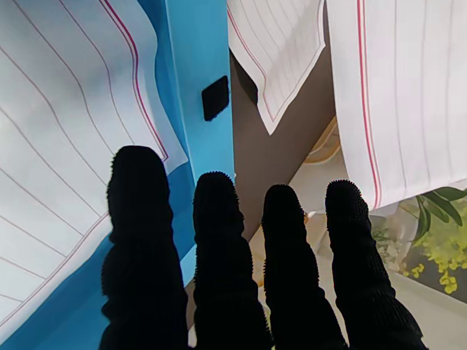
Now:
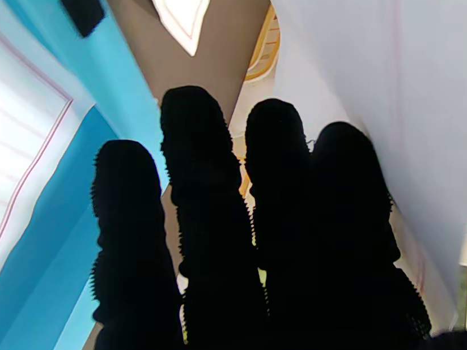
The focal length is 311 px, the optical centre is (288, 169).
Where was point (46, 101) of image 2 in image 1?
hidden
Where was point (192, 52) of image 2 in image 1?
[270, 132]
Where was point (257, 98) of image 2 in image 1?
[312, 184]
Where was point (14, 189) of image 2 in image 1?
[94, 223]
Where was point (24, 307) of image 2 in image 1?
[50, 336]
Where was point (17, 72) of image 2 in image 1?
[140, 129]
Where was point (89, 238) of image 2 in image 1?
hidden
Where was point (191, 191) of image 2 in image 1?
moved
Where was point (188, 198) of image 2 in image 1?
moved
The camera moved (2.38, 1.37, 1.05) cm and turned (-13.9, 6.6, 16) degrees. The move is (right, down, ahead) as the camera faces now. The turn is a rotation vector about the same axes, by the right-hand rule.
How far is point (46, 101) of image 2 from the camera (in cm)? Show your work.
Same point in image 1: hidden, so can't triangulate
Depth by eye ≈ 20.6 cm
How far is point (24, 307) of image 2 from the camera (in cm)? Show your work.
Same point in image 1: (50, 336)
Lens distortion: too large to triangulate
Depth by eye ≈ 21.7 cm
